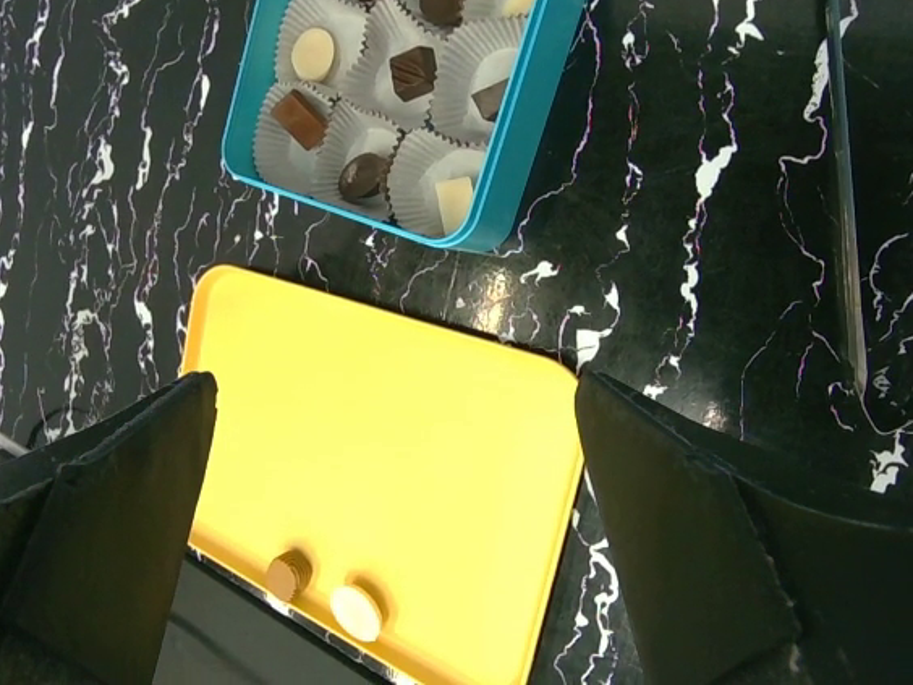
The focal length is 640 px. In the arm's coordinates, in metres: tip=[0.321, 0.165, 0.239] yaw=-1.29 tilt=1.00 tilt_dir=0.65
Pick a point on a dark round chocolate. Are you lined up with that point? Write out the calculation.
Dark round chocolate: pixel (360, 178)
Going straight down, the gripper lands at: (604, 349)
Gap right in the image ≈ -0.143 m
Gap up in the image ≈ 0.106 m
Image right, in the arm's axes = (cos(yaw), sin(yaw)) = (cos(-1.29), sin(-1.29)) = (0.277, -0.961)
Image up, in the arm's axes = (-sin(yaw), cos(yaw)) = (0.961, 0.277)
Move = gap right × image right + gap up × image up = -0.143 × (0.277, -0.961) + 0.106 × (0.961, 0.277) = (0.062, 0.167) m
Target = tip + move = (0.321, 0.165) + (0.062, 0.167) = (0.383, 0.332) m
Distance to move = √(0.062² + 0.167²) = 0.178 m
Lined up (within 0.02 m)? 0.178 ≥ 0.02, so no
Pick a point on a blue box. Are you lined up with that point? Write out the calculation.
Blue box: pixel (486, 227)
Going straight down, the gripper lands at: (604, 349)
Gap right in the image ≈ -0.053 m
Gap up in the image ≈ 0.066 m
Image right, in the arm's axes = (cos(yaw), sin(yaw)) = (cos(-1.29), sin(-1.29)) = (0.277, -0.961)
Image up, in the arm's axes = (-sin(yaw), cos(yaw)) = (0.961, 0.277)
Move = gap right × image right + gap up × image up = -0.053 × (0.277, -0.961) + 0.066 × (0.961, 0.277) = (0.049, 0.069) m
Target = tip + move = (0.321, 0.165) + (0.049, 0.069) = (0.370, 0.234) m
Distance to move = √(0.049² + 0.069²) = 0.085 m
Lined up (within 0.02 m)? 0.085 ≥ 0.02, so no
